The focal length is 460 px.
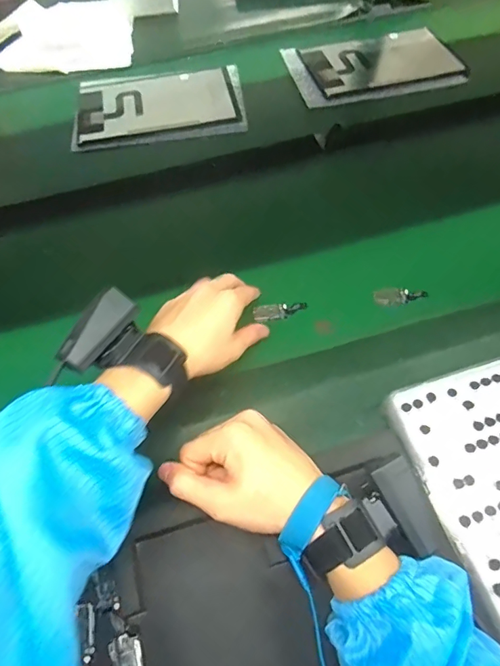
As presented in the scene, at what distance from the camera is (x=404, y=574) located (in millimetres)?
297

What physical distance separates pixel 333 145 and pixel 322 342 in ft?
1.05

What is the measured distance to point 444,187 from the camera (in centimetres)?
61.3

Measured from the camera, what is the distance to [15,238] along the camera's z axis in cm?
62.7

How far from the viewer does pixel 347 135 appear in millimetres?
645

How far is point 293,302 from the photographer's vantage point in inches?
20.30

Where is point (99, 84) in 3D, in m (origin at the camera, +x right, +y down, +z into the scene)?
(-0.249, -0.411, 0.755)

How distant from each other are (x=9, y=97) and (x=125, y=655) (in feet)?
2.76

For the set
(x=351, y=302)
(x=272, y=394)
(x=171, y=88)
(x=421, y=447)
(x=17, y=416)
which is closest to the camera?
(x=17, y=416)

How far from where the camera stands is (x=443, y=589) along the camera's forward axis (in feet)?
0.94

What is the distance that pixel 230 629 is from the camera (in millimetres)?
370

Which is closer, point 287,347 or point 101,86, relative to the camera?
point 287,347

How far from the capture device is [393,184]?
0.62m

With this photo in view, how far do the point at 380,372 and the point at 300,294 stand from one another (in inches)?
5.15

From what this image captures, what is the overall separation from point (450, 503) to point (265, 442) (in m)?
0.17

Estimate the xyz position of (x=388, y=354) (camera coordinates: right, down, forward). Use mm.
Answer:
(141, 22, 464)

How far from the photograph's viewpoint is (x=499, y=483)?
14.86 inches

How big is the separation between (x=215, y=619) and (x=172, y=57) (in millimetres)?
849

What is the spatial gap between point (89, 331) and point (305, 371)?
214mm

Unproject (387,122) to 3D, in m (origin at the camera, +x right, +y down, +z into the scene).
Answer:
(0.196, -0.302, 0.654)

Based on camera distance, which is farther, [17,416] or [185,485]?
[185,485]

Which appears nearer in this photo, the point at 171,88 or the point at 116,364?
the point at 116,364

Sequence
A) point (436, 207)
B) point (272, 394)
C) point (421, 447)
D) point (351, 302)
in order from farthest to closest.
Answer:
point (436, 207), point (351, 302), point (272, 394), point (421, 447)
